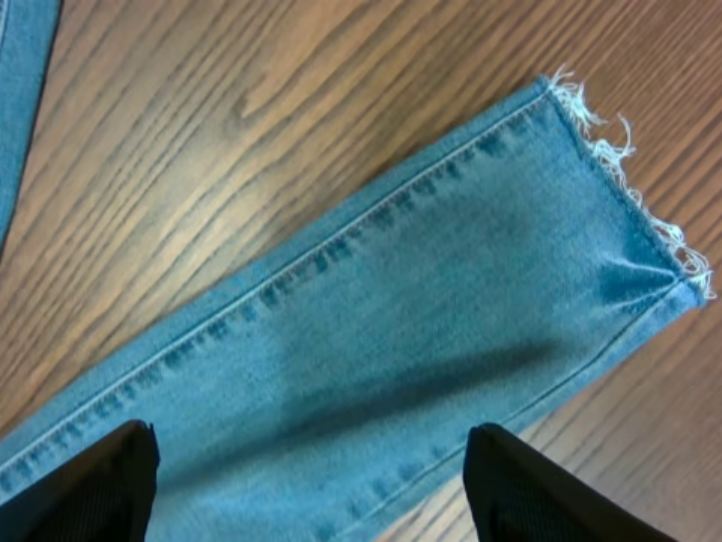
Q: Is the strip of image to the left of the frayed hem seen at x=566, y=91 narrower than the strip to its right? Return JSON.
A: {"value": "no"}
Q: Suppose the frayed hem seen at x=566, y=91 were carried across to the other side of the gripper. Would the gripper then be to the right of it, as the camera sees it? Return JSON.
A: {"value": "yes"}
